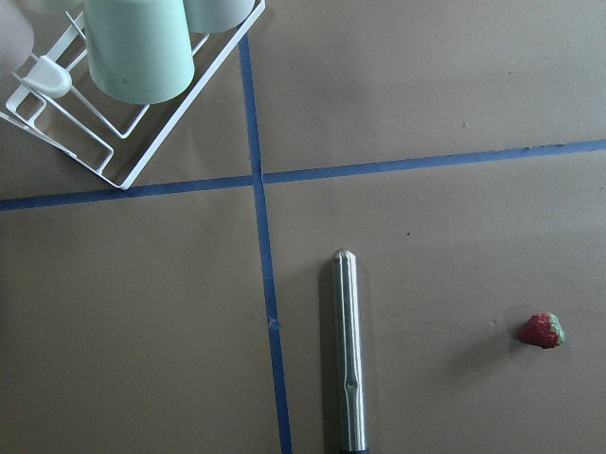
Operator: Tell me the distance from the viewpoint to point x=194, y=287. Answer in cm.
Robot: 39.9 cm
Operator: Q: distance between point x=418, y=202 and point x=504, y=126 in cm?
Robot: 11.5 cm
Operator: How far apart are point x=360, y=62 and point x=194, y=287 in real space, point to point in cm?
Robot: 26.4 cm
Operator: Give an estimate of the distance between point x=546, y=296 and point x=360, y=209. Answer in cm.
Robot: 19.5 cm
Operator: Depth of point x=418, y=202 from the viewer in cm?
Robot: 41.7 cm
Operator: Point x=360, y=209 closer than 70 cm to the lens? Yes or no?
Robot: Yes
